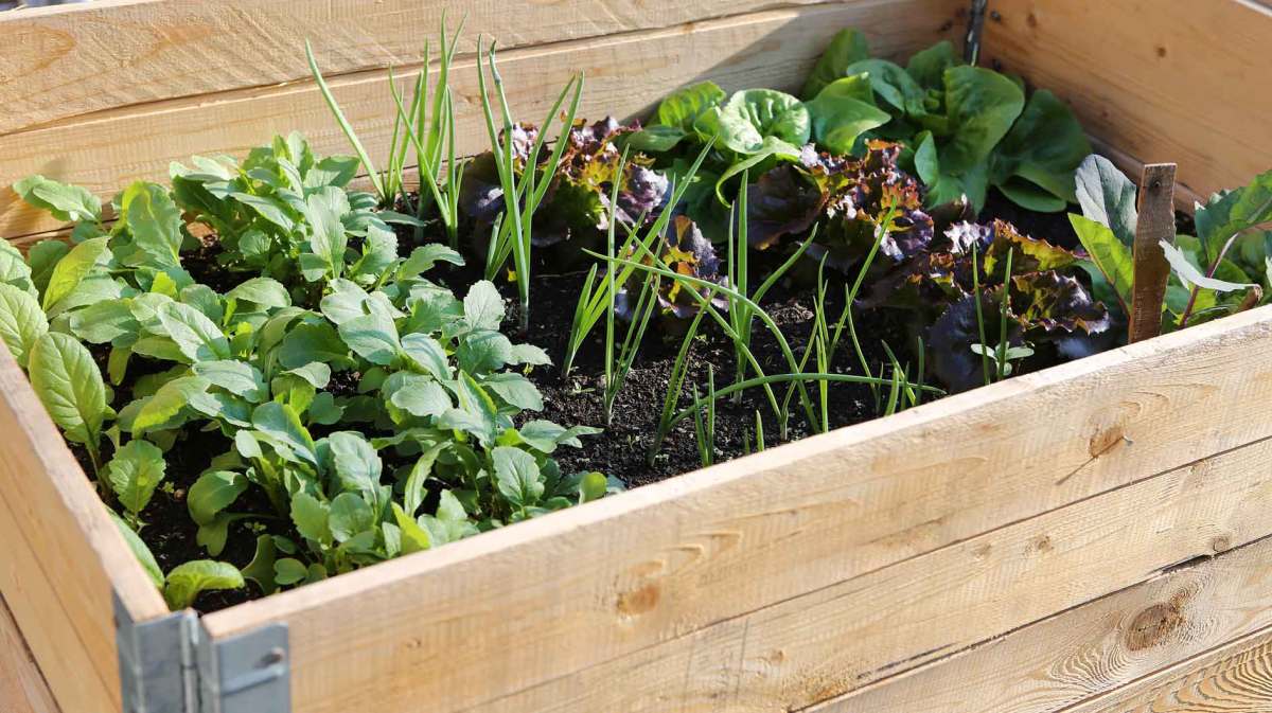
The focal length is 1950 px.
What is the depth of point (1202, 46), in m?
1.98
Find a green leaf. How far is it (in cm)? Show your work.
Pixel: (757, 121)
Edge pixels: (695, 123), (810, 120)
Apparent size = √((810 − 695)² + (123 − 120)²) = 115 px
True size ≈ 11.3 cm
Distance = focal length × true size ÷ apparent size = 1950 × 11.3 ÷ 115 = 191.6 cm
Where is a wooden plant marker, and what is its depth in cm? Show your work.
Pixel: (1151, 249)
Edge pixels: (1143, 339), (1160, 164)
Apparent size = √((1160 − 1143)² + (339 − 164)²) = 176 px
True size ≈ 13.6 cm
Distance = focal length × true size ÷ apparent size = 1950 × 13.6 ÷ 176 = 150.7 cm
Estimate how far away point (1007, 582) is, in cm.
142.7
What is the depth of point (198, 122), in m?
1.80
